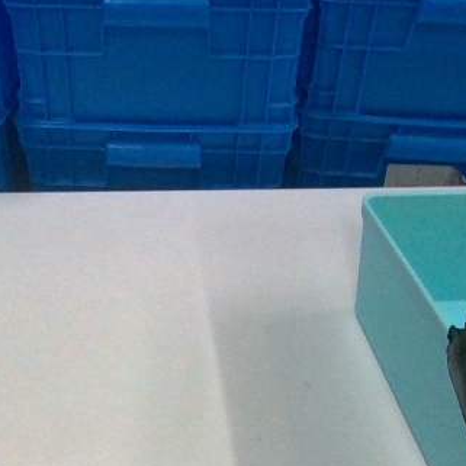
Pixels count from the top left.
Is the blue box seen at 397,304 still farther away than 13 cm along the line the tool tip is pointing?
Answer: yes
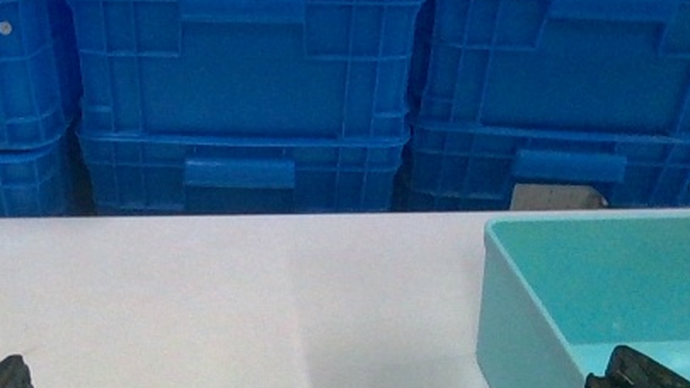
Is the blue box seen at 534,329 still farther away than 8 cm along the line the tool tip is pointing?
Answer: yes
